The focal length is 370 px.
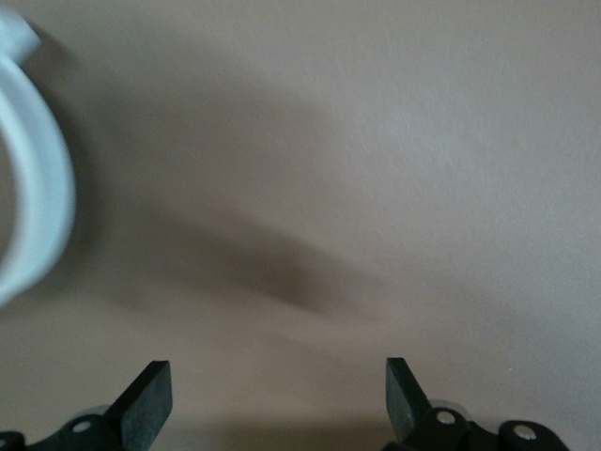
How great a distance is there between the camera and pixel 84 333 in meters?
0.214

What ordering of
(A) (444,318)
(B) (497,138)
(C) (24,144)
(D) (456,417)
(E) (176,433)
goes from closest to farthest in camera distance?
(D) (456,417) < (C) (24,144) < (B) (497,138) < (A) (444,318) < (E) (176,433)

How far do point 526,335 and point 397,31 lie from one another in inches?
7.56

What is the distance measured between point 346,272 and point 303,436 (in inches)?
4.83

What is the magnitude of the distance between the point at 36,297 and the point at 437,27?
257mm

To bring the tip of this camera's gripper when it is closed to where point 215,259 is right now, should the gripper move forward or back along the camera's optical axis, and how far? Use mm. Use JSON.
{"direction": "forward", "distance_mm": 38}

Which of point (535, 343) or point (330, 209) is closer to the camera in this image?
point (330, 209)

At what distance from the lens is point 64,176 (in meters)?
0.177

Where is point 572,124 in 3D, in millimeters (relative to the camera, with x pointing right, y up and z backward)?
(138, 54, -185)

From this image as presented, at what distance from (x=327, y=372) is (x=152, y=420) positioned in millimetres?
121

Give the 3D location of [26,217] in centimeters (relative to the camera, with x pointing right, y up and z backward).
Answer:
(-12.8, 0.6, -16.7)

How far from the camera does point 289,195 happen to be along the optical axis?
193 mm

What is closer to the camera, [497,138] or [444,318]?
[497,138]

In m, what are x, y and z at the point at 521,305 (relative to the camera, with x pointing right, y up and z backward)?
(0.131, -0.046, -0.217)

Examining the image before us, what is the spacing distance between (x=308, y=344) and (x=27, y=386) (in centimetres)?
17.7

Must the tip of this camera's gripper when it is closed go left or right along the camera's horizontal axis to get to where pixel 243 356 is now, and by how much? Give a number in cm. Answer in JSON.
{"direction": "left", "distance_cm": 2.6}

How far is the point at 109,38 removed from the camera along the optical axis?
0.167 metres

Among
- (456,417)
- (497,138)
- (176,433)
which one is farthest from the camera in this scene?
(176,433)

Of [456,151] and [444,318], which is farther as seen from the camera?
[444,318]

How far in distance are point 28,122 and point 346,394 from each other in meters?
0.229

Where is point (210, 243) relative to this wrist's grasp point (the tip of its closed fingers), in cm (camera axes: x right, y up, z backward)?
(-4.1, 5.4, -3.6)

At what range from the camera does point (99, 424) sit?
10.5 centimetres

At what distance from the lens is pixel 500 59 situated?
0.574ft

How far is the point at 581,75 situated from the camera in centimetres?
17.8

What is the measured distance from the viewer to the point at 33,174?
16.3 cm

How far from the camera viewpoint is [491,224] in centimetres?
20.0

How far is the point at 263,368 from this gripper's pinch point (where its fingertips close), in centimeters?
6.7
